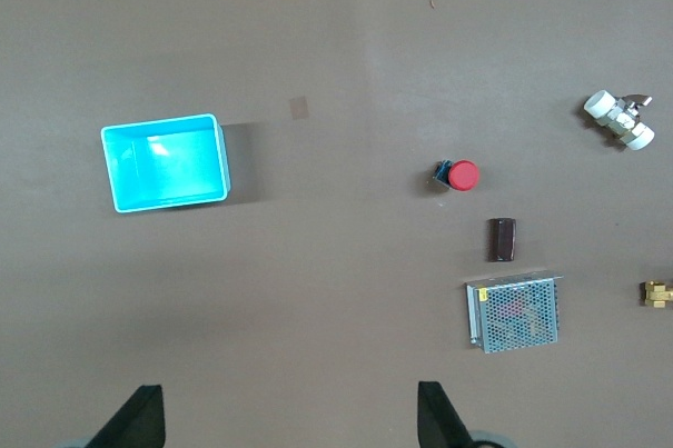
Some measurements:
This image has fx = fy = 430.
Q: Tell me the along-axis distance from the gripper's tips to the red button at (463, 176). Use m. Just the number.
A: 0.383
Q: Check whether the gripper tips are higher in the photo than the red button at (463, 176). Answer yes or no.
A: No.
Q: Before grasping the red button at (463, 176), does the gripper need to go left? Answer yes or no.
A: No.
